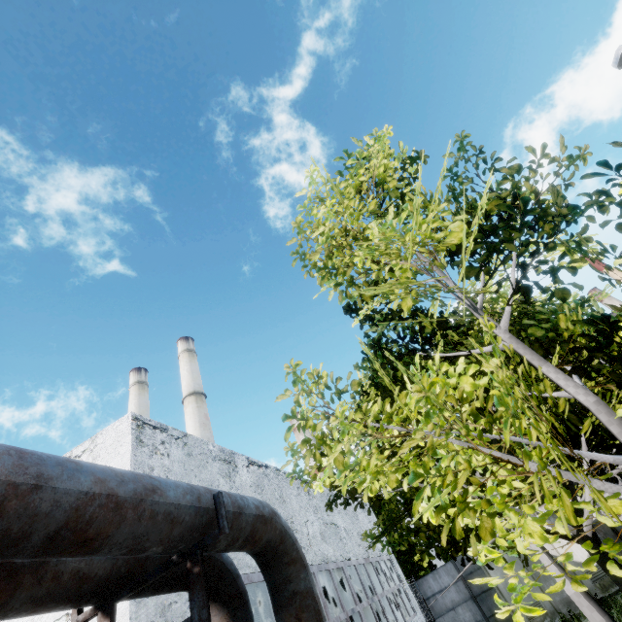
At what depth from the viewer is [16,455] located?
1895 mm

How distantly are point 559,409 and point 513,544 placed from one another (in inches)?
76.7

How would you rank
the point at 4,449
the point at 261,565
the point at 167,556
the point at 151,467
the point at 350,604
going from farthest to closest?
the point at 350,604 > the point at 151,467 > the point at 261,565 > the point at 167,556 > the point at 4,449

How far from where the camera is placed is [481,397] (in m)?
2.70

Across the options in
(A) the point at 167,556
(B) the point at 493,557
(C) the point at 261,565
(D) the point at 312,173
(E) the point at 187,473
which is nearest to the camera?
(B) the point at 493,557

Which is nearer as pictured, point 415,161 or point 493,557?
point 493,557

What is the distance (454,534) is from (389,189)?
5.06 meters

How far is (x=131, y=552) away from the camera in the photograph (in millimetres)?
2471

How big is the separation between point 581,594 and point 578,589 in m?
11.0

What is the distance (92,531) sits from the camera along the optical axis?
83.9 inches

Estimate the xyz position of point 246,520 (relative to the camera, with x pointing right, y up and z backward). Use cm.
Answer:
(-74, -240, -357)

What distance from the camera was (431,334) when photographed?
4828 millimetres

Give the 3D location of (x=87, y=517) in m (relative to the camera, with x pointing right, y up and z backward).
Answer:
(-1.50, -1.39, -2.10)

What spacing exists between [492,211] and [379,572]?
20.9 m

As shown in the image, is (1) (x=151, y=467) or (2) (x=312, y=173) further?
(1) (x=151, y=467)

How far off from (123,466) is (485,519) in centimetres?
553

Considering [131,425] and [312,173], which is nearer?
[312,173]

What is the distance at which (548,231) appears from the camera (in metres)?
4.22

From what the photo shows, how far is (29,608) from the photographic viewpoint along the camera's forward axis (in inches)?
96.0

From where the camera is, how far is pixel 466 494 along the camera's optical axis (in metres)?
2.55

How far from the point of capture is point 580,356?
443cm

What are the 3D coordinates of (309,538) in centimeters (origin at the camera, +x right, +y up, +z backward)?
(-5, -708, -966)

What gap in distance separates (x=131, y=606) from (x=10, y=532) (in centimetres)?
356
